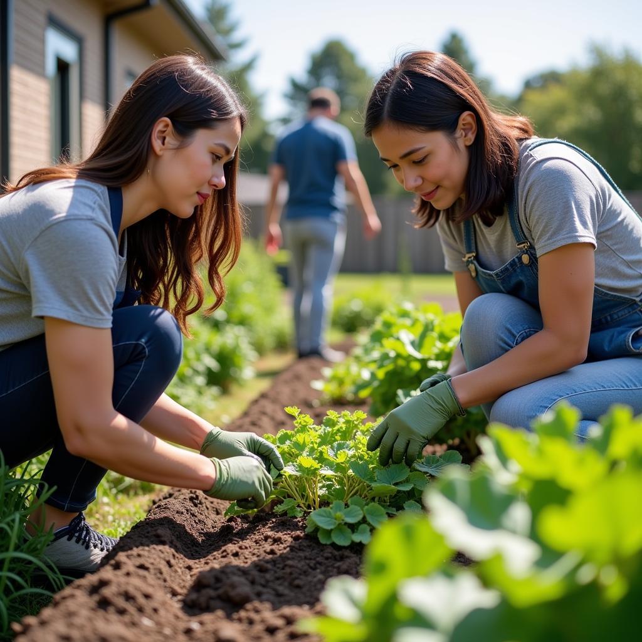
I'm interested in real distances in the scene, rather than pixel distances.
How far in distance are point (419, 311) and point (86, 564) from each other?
2.47 m

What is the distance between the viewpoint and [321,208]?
19.7 ft

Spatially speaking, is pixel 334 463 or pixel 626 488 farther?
pixel 334 463

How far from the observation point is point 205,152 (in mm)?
1943

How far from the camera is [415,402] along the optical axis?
2119 mm

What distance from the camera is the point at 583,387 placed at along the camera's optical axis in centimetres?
206

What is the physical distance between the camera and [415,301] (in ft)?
29.3

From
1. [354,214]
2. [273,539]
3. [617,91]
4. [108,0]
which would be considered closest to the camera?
[273,539]

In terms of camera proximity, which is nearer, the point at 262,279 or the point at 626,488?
the point at 626,488

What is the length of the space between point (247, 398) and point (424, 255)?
53.3ft

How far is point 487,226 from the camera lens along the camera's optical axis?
2316 mm

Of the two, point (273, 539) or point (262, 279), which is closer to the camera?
point (273, 539)

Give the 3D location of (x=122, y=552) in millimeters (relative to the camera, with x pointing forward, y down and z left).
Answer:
(1685, 546, 467)

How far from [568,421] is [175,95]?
135cm

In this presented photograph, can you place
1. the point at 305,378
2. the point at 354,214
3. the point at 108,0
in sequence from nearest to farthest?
the point at 305,378, the point at 108,0, the point at 354,214

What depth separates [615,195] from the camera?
2.21 meters

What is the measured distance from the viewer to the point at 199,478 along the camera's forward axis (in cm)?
179

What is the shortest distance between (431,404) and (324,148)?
14.1 ft

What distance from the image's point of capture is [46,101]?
5.96m

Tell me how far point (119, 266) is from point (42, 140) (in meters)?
4.54

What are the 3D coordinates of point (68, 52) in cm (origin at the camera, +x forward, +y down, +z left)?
(645, -242, 228)

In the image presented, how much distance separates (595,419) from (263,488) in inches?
38.8

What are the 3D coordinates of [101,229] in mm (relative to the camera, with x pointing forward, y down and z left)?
(1707, -218, 523)
